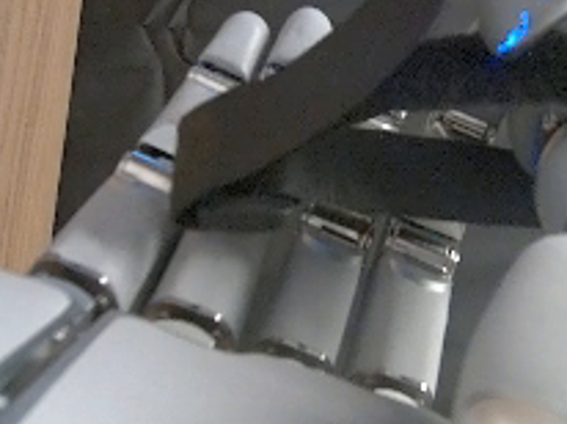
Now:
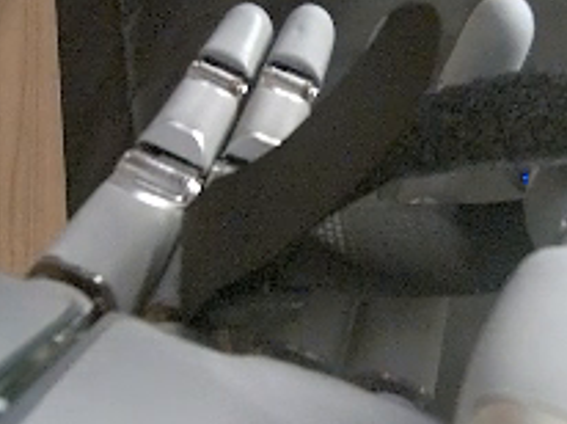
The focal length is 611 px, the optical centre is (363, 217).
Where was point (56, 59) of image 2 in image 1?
out of view
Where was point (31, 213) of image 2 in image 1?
out of view
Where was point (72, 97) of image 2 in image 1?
out of view
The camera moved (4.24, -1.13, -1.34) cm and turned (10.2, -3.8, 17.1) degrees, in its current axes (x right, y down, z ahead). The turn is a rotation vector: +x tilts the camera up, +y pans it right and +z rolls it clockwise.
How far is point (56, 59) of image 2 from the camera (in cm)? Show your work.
Match in image 1: out of view, so can't triangulate
Depth by eye ~ 62.8 cm
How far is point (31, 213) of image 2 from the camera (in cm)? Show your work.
Match in image 1: out of view, so can't triangulate
Depth by eye ~ 51.7 cm
